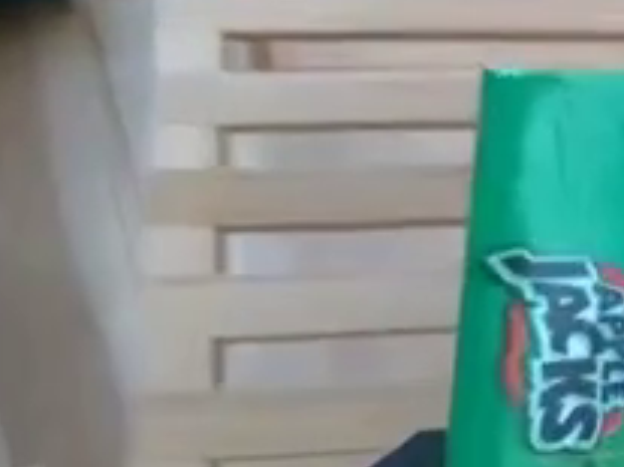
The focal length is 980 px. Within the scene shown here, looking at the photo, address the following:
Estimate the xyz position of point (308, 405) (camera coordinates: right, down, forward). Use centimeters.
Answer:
(0.0, 3.6, 21.2)

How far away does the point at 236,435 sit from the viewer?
0.210 metres

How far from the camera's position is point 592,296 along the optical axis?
0.280 feet

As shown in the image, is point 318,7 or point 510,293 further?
point 318,7

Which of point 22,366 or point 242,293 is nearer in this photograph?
point 242,293

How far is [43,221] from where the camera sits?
42.9 centimetres

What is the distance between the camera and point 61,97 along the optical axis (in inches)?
17.91

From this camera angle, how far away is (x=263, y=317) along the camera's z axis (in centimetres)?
22.1

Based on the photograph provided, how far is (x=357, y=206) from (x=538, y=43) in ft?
0.220

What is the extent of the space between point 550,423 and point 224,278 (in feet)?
0.494

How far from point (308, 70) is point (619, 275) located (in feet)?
0.564

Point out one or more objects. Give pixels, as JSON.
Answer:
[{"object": "wooden slatted shelf", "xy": [492, 58]}]

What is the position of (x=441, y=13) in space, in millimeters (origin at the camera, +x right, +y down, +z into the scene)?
(34, -57, 256)

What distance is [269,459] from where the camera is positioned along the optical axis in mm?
208

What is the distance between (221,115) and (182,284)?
4.4 cm

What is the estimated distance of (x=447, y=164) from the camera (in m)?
0.236

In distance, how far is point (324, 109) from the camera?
0.802 ft

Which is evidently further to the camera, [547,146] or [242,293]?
[242,293]
